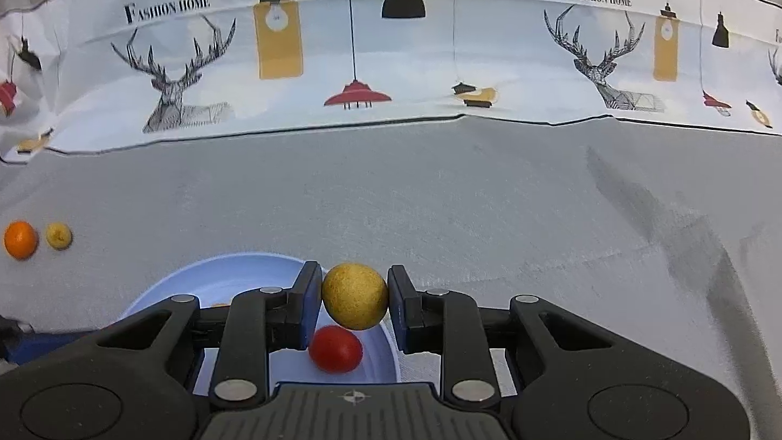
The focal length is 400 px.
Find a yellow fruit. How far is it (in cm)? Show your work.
Location: (354, 290)
Endpoints: (354, 263), (354, 330)
Span in the image = 330 − 263 = 67 px
Physical span ≈ 2.3 cm
Distance = focal length × physical span ÷ span in the image = 400 × 2.3 ÷ 67 = 13.7 cm
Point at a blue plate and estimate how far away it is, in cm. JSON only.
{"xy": [219, 278], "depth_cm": 28.5}
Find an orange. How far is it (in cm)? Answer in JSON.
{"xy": [19, 239], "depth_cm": 29.4}
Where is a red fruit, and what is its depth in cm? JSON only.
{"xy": [336, 351], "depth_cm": 23.2}
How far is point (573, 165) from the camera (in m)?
0.377
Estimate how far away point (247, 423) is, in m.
0.049
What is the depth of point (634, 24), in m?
0.488
